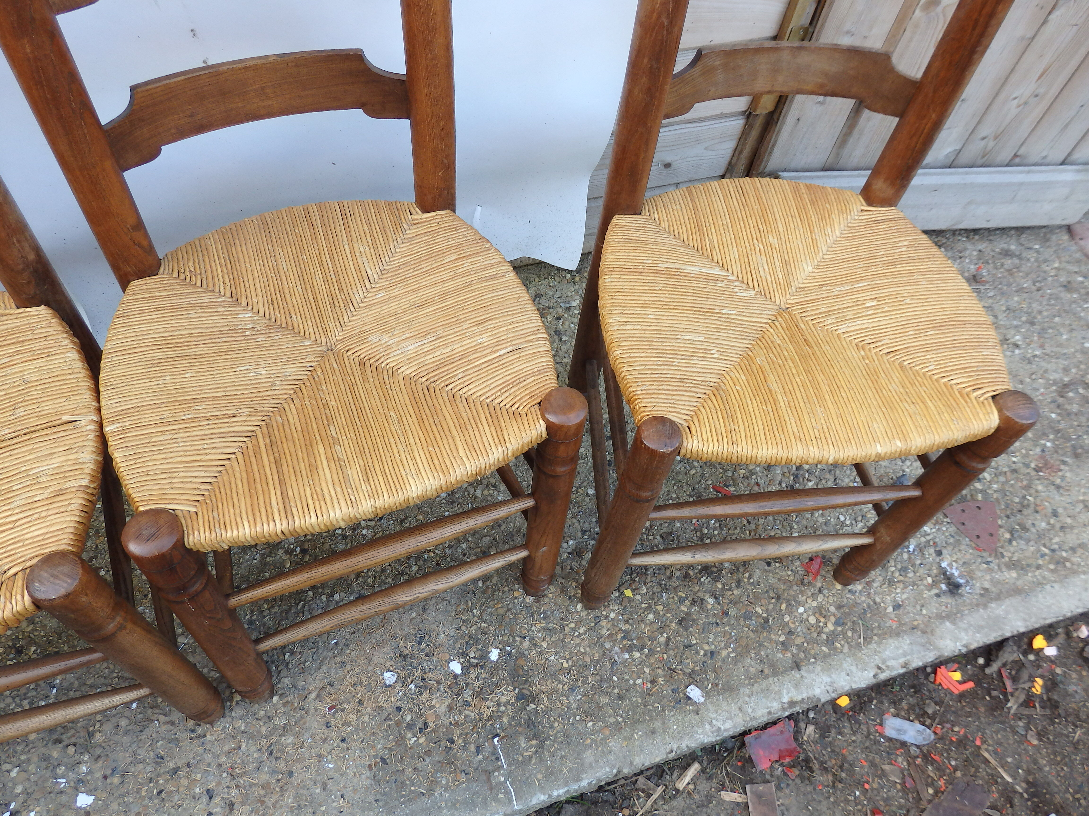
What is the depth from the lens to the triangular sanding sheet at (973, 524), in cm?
124.4
